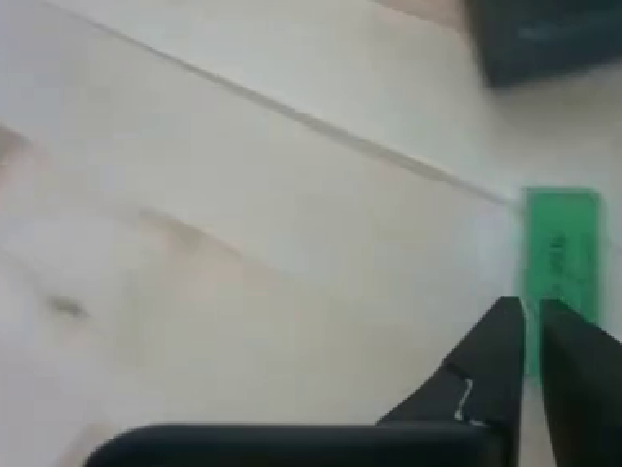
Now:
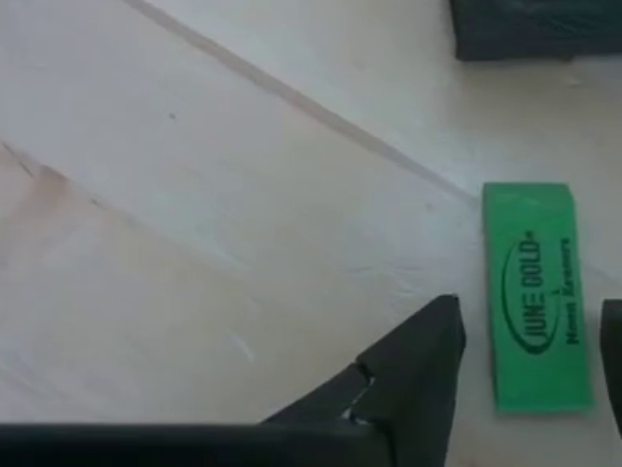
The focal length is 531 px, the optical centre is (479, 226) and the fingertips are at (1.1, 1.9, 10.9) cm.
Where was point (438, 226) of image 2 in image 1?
[487, 233]
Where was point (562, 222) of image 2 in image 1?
[583, 221]
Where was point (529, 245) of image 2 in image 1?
[557, 242]
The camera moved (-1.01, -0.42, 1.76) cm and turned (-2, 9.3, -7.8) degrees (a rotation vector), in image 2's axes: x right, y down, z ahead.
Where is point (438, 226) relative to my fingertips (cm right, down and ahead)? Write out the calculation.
In image 1: (487, 233)
Lens distortion: small
Without the rotation = (487, 233) rotated by (2, -9.3, 7.8) degrees = (401, 210)
Disparity in x = 401 − 438 = -37 px
Pixels from centre = 401 − 479 = -78 px
Depth = (focal length × move right − pixels from centre × move ahead) / disparity = (531 × (-1.01) − (-78) × 1.76) / (-37) = (-536.31 − (-137.28)) / (-37) = -399.03 / (-37) = 10.8 cm
Right of the camera = (x − centre x) × depth / focal length = (438 − 479) × 10.8 / 531 = -0.8 cm
Down from the camera = (y − centre y) × depth / focal length = (226 − 226) × 10.8 / 531 = 0.0 cm
From the fingertips = (right, down, depth) − fingertips = (-0.8, 0.0, 10.8) − (1.1, 1.9, 10.9) = (-1.9, -1.9, -0.1) cm
Between the fingers? maybe
